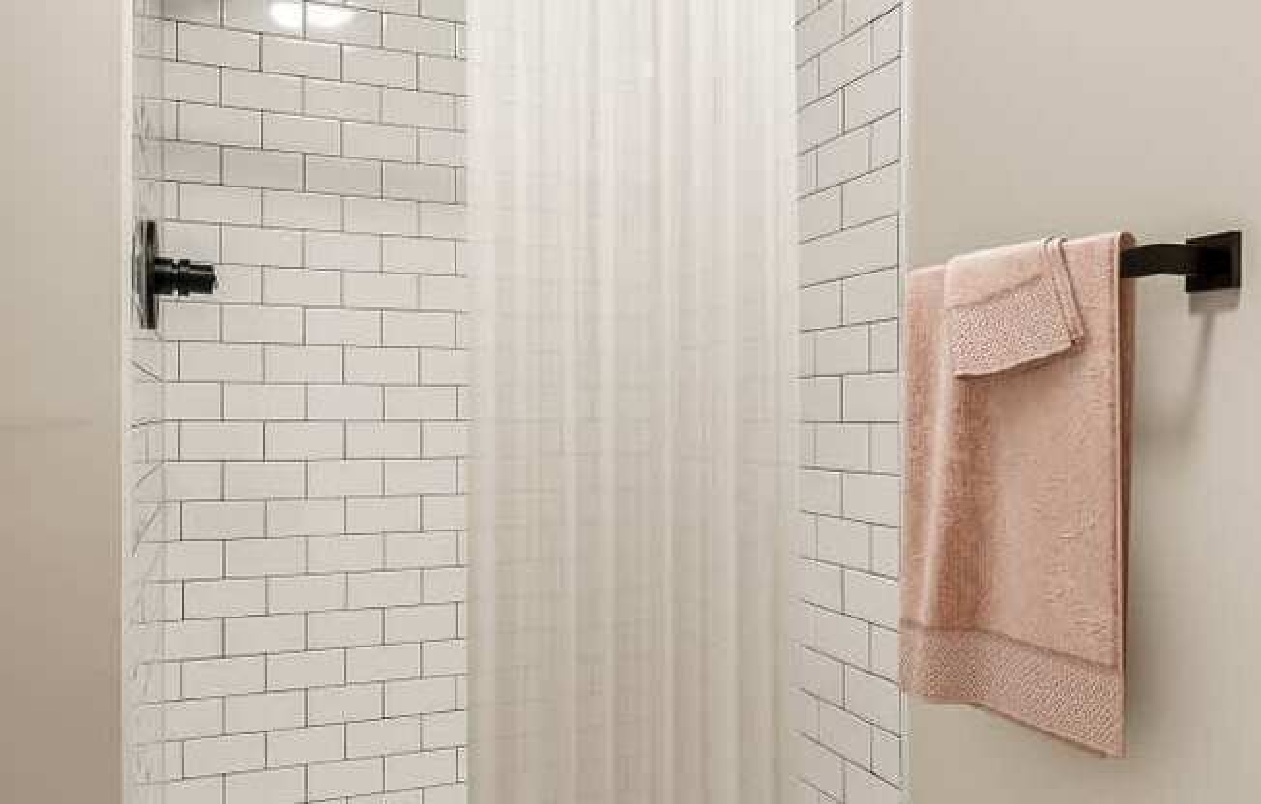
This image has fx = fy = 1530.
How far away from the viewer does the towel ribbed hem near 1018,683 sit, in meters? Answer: 1.852 meters
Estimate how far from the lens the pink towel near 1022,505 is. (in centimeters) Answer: 185.1 centimeters
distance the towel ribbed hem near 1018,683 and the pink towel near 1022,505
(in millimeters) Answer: 215 millimeters
